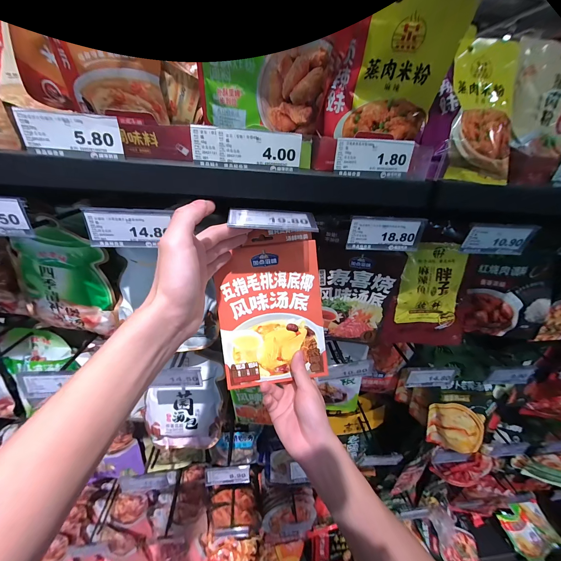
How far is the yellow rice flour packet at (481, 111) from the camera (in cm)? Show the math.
Edge pixels: (488, 38), (474, 182)
Physical size: about 18.6 cm
Size in the image = sqrt((488 - 474)^2 + (182 - 38)^2) = 145 px
Focal length: about 250 px
Distance = focal length * physical size / size in the image = 250 * 18.6 / 145 = 32.1 cm
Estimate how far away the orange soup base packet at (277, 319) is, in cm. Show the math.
Edge pixels: (253, 231), (253, 386)
Physical size: about 21.6 cm
Size in the image = 386 - 231 = 155 px
Distance = focal length * physical size / size in the image = 250 * 21.6 / 155 = 34.8 cm
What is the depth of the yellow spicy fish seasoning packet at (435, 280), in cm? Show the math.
Edge pixels: (440, 243), (422, 323)
Physical size: about 15.8 cm
Size in the image = sqrt((440 - 422)^2 + (323 - 243)^2) = 82 px
Distance = focal length * physical size / size in the image = 250 * 15.8 / 82 = 48.2 cm
